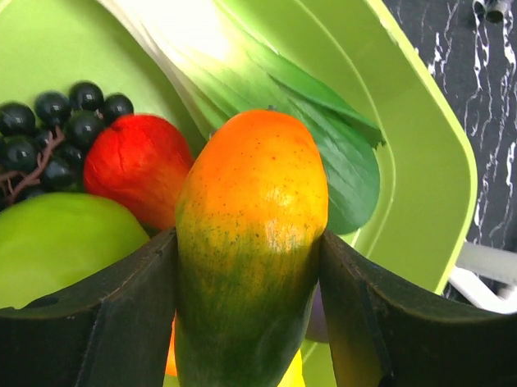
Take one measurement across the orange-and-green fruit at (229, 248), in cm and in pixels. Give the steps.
Real span ≈ 4.7 cm
Edge pixels: (179, 248), (317, 249)
Span in pixels = √((317 - 179)² + (249 - 248)²) = 138 px
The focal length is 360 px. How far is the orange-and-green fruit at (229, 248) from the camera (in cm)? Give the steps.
Distance from the camera = focal length × real span / span in pixels = 360 × 4.7 / 138 = 12.3 cm
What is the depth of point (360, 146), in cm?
22.3
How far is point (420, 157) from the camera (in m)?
0.287
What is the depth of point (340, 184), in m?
0.218
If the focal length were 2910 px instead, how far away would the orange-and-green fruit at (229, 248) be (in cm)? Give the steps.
Distance from the camera = focal length × real span / span in pixels = 2910 × 4.7 / 138 = 99.1 cm
